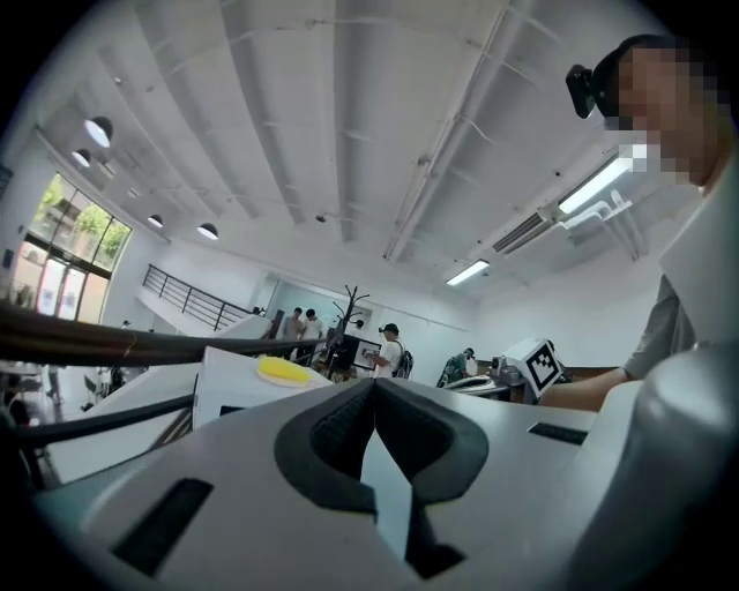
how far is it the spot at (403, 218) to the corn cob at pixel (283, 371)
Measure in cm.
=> Approximately 314.2 centimetres.
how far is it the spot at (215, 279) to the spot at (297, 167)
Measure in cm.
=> Approximately 390.7 centimetres.
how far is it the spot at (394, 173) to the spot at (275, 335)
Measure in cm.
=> Approximately 411.3 centimetres.
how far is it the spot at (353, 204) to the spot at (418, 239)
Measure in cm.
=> Approximately 152.3 centimetres.
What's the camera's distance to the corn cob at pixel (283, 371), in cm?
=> It's roughly 46.6 centimetres from the lens.
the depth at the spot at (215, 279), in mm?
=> It's about 4048 millimetres away.
